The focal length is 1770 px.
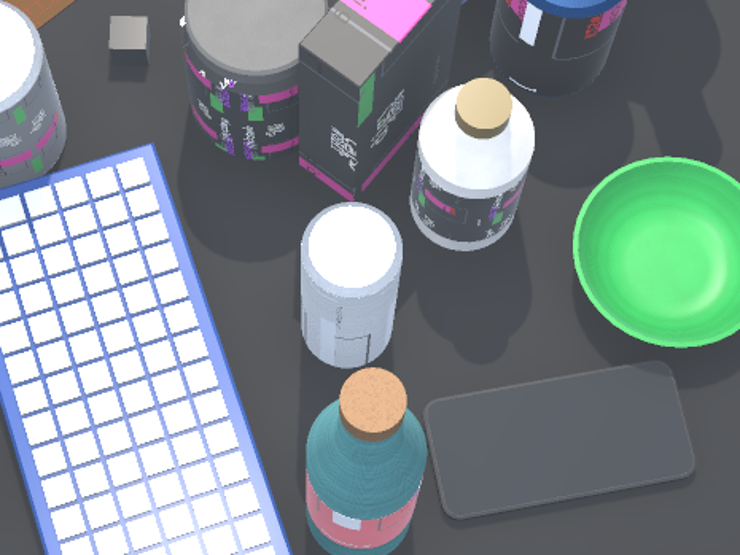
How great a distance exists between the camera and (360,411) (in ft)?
2.583

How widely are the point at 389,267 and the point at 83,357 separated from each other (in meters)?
0.207

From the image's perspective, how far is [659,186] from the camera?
106.6 cm

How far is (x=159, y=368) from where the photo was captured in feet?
3.325

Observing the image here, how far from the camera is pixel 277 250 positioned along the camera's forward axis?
3.471ft

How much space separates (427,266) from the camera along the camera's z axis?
105.8 cm

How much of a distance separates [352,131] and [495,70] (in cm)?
16.2

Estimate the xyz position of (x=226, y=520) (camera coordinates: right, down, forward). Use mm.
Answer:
(-80, 136, 988)

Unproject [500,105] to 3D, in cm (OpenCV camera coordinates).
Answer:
(6.9, -9.1, 94.3)

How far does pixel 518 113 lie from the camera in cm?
97.3

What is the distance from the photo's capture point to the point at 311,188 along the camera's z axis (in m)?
1.072

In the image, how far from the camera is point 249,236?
1.061 meters

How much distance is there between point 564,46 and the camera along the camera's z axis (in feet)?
3.382

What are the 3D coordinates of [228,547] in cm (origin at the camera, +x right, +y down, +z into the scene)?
(-7.8, 15.0, 98.0)
